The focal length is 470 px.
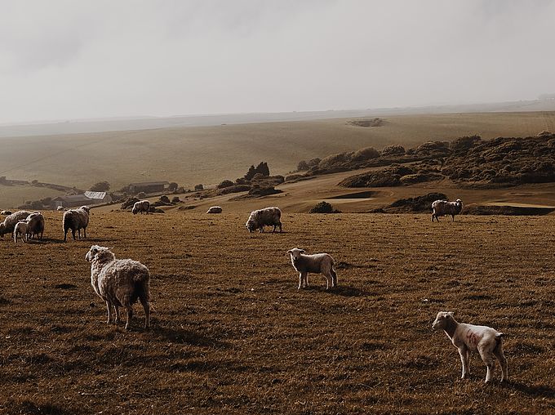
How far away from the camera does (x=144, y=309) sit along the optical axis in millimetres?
12846

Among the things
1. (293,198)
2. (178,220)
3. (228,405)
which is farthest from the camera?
(293,198)

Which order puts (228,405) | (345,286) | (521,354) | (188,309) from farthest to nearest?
(345,286), (188,309), (521,354), (228,405)

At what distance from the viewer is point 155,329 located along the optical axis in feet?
42.5

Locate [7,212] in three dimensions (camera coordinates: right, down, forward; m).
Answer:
(-22.23, 0.45, 38.28)

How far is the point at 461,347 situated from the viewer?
34.5 ft

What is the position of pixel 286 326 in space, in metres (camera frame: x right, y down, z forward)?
(0.27, 3.44, 13.58)

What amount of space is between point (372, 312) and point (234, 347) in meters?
5.04

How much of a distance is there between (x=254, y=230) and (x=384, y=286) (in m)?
15.7

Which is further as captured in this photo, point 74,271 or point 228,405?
point 74,271

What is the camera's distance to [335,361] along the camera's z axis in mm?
11382

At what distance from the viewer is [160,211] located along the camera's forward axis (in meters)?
62.0

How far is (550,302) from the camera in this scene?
15725mm

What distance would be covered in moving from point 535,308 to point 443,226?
19.9m

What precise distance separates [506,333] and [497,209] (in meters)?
44.7

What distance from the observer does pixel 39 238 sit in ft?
88.9

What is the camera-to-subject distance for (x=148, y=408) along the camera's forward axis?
898 centimetres

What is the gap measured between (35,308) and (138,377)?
6.51 meters

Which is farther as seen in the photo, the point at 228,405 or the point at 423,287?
the point at 423,287

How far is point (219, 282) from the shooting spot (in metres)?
18.6

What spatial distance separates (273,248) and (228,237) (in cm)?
516

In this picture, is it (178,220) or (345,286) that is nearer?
(345,286)

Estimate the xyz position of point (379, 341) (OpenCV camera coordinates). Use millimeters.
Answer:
(2693, 3549, 12501)
